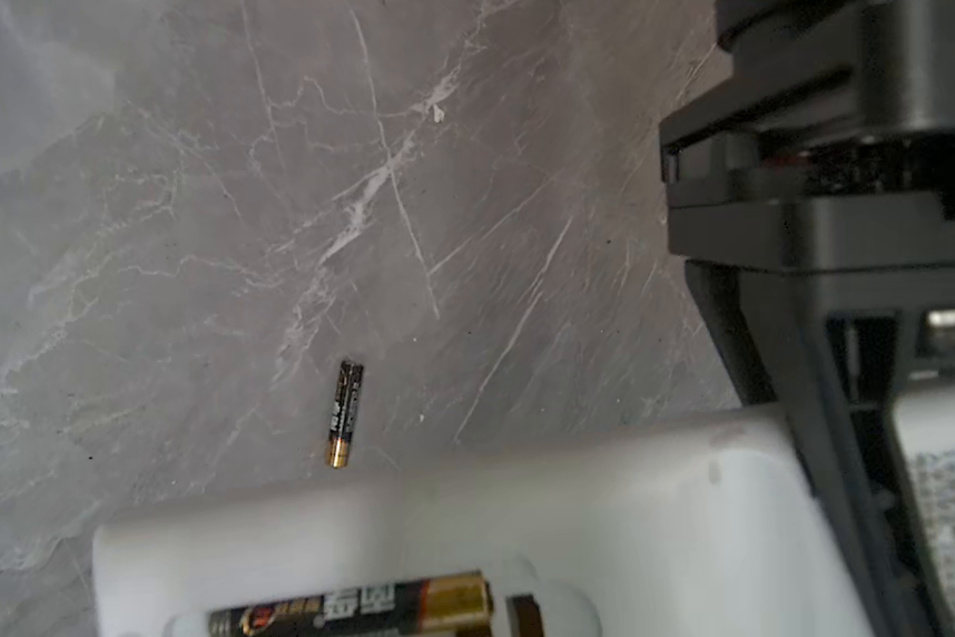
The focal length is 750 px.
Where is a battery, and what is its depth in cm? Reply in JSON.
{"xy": [453, 600], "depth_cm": 11.9}
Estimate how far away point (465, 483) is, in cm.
12.1
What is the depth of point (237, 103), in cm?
30.9
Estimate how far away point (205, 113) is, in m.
0.303
